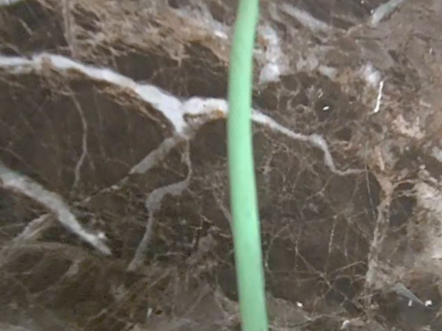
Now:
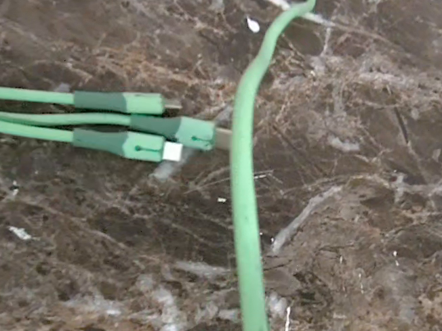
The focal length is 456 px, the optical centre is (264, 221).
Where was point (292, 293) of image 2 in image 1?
[386, 69]
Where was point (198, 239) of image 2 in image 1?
out of view
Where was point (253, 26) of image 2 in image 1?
out of view
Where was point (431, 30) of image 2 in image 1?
out of view
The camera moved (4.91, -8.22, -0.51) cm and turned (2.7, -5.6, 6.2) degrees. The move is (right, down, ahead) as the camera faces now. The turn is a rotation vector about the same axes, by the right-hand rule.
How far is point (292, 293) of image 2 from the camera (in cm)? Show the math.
Same point in image 1: (386, 69)
Lens distortion: small, but non-square pixels can throw off triangulation
Estimated depth ≈ 18.5 cm
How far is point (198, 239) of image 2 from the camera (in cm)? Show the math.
Same point in image 1: out of view, so can't triangulate
Estimated depth ≈ 17.7 cm
